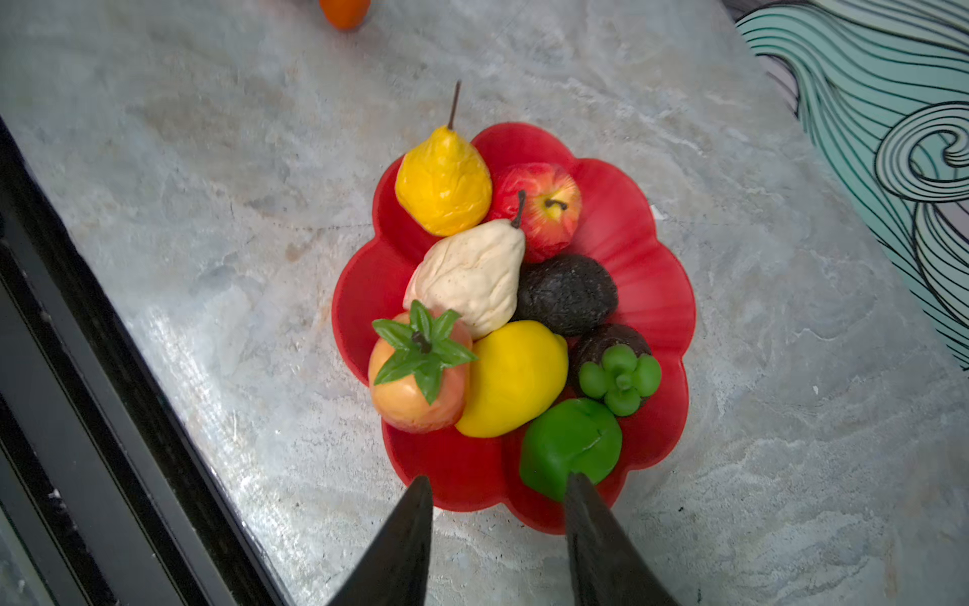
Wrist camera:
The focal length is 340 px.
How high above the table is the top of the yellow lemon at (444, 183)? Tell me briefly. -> It reaches 9.7 cm.
